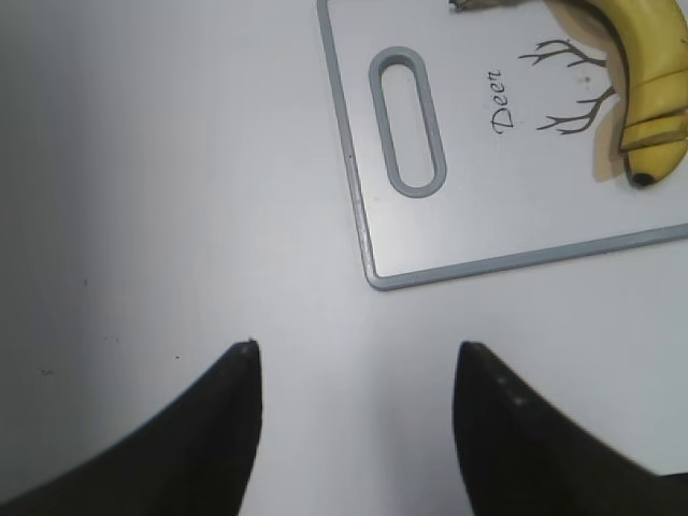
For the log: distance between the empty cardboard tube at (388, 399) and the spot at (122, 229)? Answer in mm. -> not visible
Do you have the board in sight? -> yep
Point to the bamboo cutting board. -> not visible
